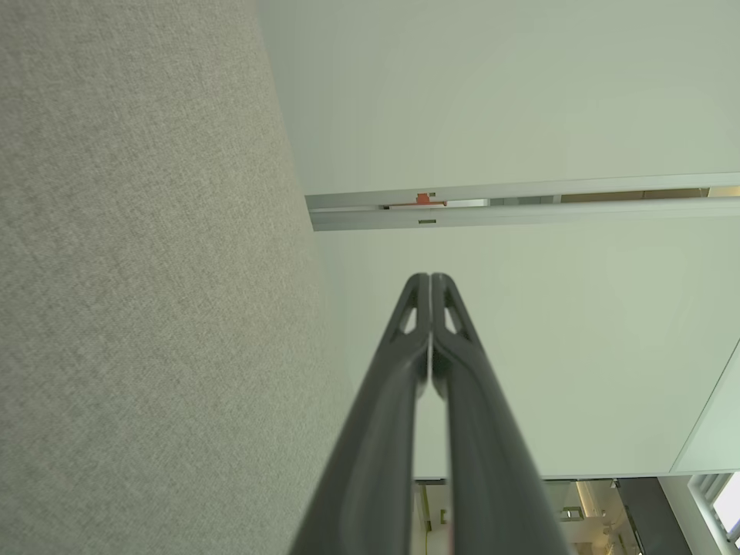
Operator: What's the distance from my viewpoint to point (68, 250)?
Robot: 16.6 cm
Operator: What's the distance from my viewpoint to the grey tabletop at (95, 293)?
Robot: 17.7 cm
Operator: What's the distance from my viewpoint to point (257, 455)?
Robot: 29.7 cm
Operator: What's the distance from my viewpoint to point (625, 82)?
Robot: 55.6 cm
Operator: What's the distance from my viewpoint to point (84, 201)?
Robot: 17.2 cm
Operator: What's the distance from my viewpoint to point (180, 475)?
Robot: 22.3 cm
